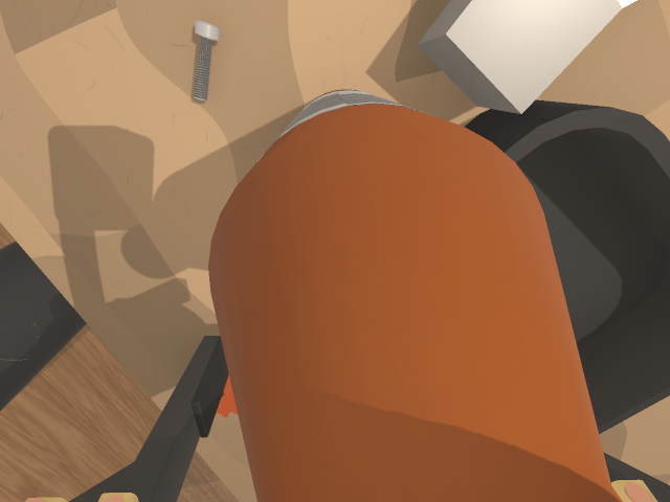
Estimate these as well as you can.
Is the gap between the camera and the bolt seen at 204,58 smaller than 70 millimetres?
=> Nope.
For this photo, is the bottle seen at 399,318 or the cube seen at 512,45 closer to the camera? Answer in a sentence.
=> Weighing the bottle seen at 399,318 against the cube seen at 512,45 for camera distance, the nearer is the bottle.
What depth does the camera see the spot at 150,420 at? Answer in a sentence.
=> The scene depth at the spot at 150,420 is 553 millimetres.
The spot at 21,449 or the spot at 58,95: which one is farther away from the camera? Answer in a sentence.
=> Of the spot at 21,449 and the spot at 58,95, the one with the larger depth is the spot at 21,449.
